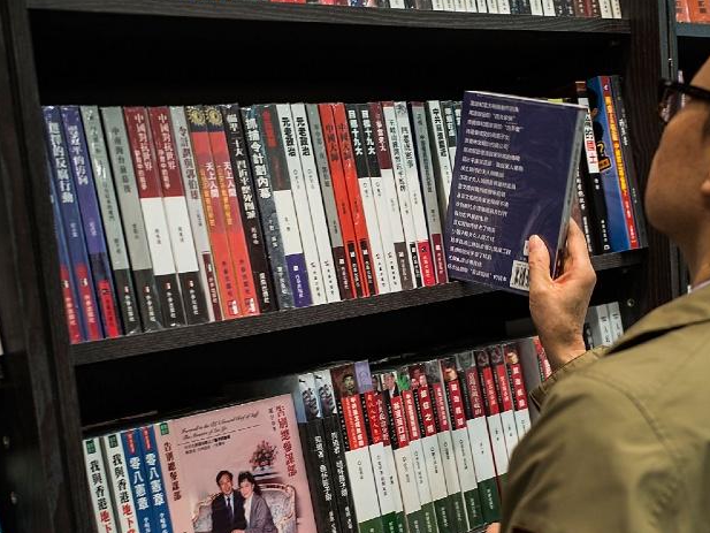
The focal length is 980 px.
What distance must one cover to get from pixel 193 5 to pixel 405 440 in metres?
0.64

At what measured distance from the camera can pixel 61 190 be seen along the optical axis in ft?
3.53

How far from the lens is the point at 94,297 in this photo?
1090 millimetres

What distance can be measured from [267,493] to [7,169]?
1.67ft

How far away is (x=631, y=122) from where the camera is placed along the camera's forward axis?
1.58 meters

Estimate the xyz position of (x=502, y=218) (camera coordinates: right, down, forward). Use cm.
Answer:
(20, -7, 134)

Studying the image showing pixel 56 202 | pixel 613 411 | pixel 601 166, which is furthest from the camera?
pixel 601 166

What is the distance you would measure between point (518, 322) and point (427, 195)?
330 millimetres

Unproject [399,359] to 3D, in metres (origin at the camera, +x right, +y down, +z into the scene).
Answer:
(0.07, 0.14, 1.44)

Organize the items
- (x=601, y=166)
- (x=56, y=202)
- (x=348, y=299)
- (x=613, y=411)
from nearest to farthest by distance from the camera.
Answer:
(x=613, y=411), (x=56, y=202), (x=348, y=299), (x=601, y=166)

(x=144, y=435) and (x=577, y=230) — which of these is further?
(x=577, y=230)

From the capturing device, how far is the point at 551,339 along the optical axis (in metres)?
1.30

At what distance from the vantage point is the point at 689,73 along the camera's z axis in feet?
6.14

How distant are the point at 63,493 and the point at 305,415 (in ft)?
1.18

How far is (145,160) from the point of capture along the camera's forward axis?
115 cm

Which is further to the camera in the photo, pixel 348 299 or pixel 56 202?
pixel 348 299

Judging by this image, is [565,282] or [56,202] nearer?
[56,202]

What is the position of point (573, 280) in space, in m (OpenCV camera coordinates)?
(0.30, 0.02, 1.32)

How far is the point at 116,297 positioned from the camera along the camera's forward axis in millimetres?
1110

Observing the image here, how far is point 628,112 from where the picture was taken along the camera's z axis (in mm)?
1583

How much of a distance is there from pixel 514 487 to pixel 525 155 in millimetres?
601

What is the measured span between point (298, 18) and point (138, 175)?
0.28 m

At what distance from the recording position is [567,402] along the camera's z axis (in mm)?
765
